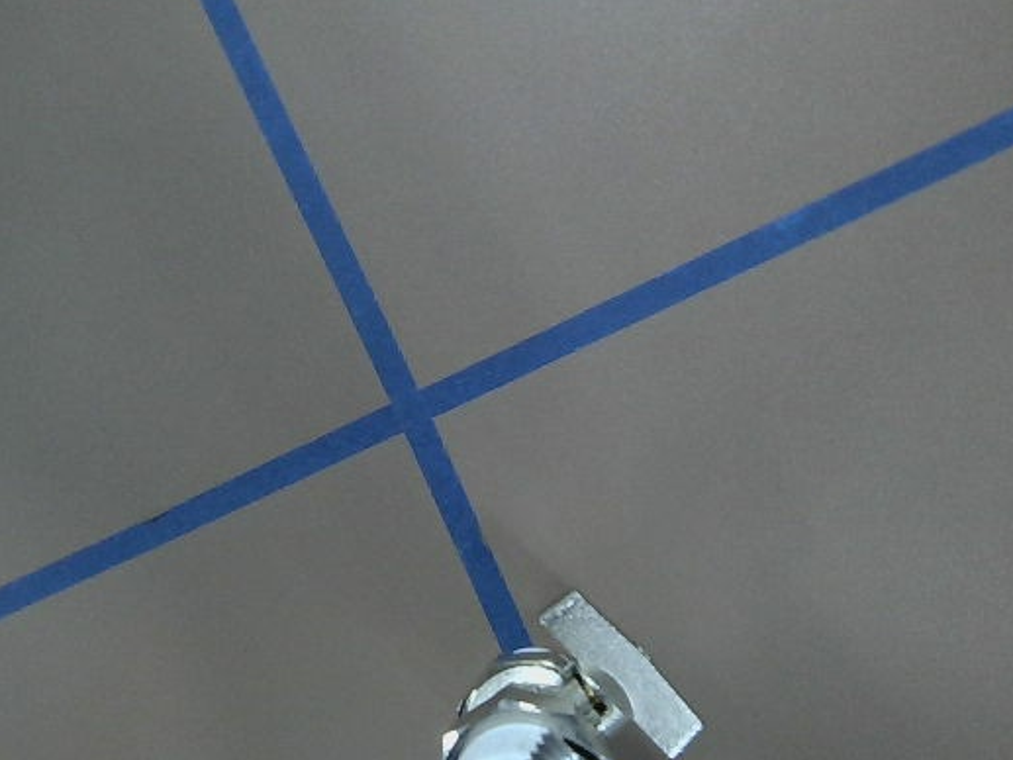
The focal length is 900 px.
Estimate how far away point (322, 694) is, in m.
0.30
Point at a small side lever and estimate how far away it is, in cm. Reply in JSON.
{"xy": [622, 672], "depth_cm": 23.2}
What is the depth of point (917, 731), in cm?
26.6
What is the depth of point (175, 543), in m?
0.30
